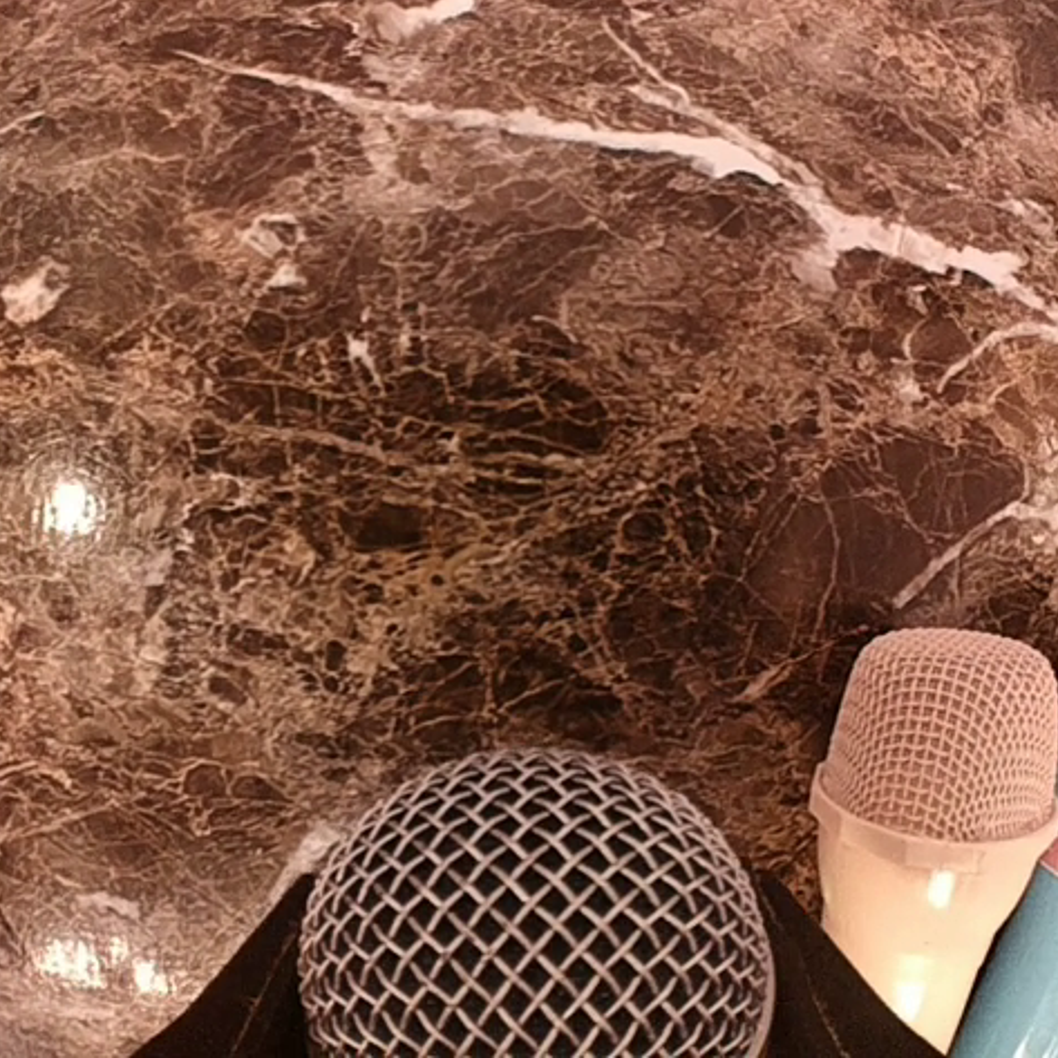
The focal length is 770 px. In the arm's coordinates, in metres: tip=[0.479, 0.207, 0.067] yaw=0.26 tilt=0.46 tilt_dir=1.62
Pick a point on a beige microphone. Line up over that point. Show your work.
Beige microphone: at (938, 810)
Going straight down, the gripper lands at: (534, 911)
Error right in the image ≈ 0.067 m
Error up in the image ≈ 0.005 m
Image right, in the arm's axes = (cos(yaw), sin(yaw)) = (cos(0.26), sin(0.26)) = (0.966, 0.257)
Image up, in the arm's axes = (-sin(yaw), cos(yaw)) = (-0.257, 0.966)
Move = error right * image right + error up * image up = 0.067 * (0.966, 0.257) + 0.005 * (-0.257, 0.966) = (0.063, 0.022) m
New position = tip + move = (0.479, 0.207) + (0.063, 0.022) = (0.542, 0.229) m
Distance to move = sqrt(0.063^2 + 0.022^2) = 0.067 m
Lined up to begin with (within 0.02 m)? 0.067 >= 0.02, so no
